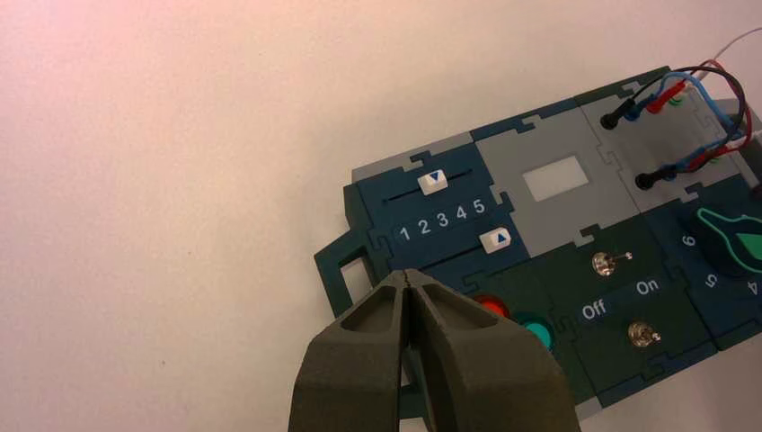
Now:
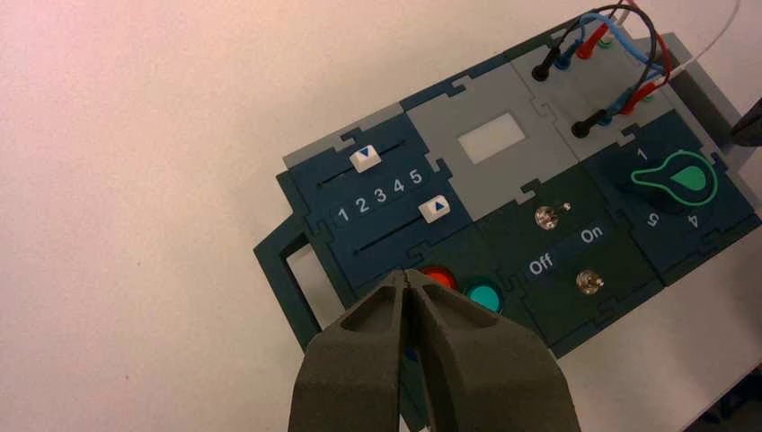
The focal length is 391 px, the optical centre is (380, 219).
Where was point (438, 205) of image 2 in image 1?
[501, 237]
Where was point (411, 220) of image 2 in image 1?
[470, 248]
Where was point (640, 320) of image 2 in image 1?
[679, 381]
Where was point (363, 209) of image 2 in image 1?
[424, 231]
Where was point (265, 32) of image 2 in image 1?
[338, 48]
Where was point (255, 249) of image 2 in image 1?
[316, 255]
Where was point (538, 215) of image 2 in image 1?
[596, 260]
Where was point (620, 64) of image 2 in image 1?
[689, 123]
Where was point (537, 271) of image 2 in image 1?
[590, 316]
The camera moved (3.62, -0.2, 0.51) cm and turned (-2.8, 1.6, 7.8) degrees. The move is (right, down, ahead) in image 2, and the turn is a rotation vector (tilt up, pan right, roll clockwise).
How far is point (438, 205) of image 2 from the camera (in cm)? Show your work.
Same point in image 1: (501, 237)
Lens distortion: small
Without the rotation = (501, 237) rotated by (2.8, -1.6, -7.8) degrees = (489, 202)
Disparity in x = 489 - 438 = 51 px
Pixels from centre = 489 - 380 = 109 px
Depth = (focal length * move right - pixels from centre * move ahead) / disparity = (391 * 3.62 - 109 * 0.51) / 51 = (1415.42 - 55.59) / 51 = 1359.83 / 51 = 26.7 cm
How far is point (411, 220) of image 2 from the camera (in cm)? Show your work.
Same point in image 1: (470, 248)
Lens distortion: small
Without the rotation = (470, 248) rotated by (2.8, -1.6, -7.8) degrees = (460, 217)
Disparity in x = 460 - 411 = 49 px
Pixels from centre = 460 - 380 = 80 px
Depth = (focal length * move right - pixels from centre * move ahead) / disparity = (391 * 3.62 - 80 * 0.51) / 49 = (1415.42 - 40.8) / 49 = 1374.62 / 49 = 28.1 cm
